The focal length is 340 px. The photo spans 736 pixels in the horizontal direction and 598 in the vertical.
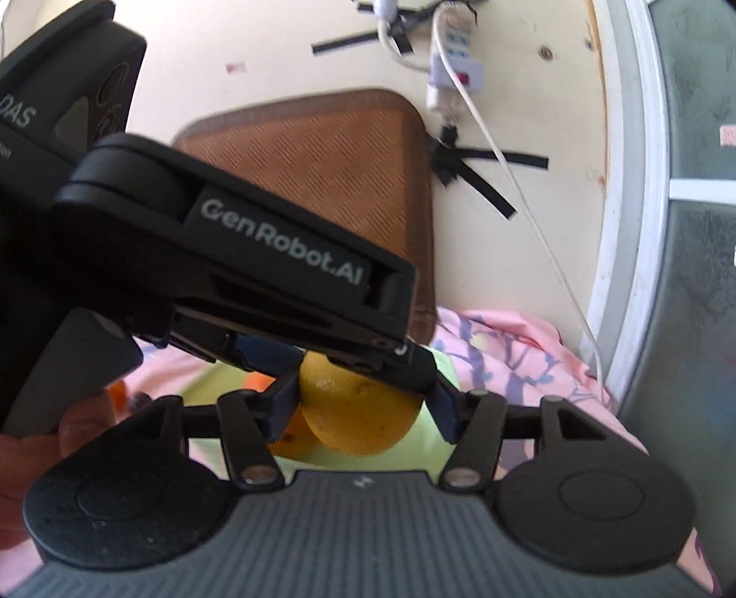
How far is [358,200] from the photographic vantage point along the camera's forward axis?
1.379ft

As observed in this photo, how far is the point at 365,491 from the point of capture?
0.053 meters

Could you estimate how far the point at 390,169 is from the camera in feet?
1.331

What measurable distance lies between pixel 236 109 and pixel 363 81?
0.604ft

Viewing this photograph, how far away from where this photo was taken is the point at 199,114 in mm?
431

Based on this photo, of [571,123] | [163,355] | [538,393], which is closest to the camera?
[538,393]

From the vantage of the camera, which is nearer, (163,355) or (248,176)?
(163,355)

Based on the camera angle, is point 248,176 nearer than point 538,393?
No

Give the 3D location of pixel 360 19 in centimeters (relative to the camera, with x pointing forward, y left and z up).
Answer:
(37.3, -0.1, 39.3)

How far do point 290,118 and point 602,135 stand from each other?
1.487 feet

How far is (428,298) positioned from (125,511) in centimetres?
41.9

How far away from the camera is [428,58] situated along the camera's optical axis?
1.239ft

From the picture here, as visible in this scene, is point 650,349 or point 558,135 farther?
point 558,135

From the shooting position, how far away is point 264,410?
9.4 cm

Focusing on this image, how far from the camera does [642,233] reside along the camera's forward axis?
1.090ft

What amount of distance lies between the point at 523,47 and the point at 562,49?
70mm

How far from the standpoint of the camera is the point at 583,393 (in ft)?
1.009

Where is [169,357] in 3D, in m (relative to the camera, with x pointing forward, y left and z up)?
(0.341, 0.214, -0.070)

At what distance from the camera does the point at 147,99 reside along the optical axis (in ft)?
1.412

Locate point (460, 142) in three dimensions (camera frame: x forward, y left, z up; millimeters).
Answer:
(406, -132, 201)

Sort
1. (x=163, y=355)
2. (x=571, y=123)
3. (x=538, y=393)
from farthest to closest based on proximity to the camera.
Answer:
(x=571, y=123), (x=163, y=355), (x=538, y=393)

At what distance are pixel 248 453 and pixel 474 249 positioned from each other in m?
0.427

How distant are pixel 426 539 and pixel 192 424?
0.066 m
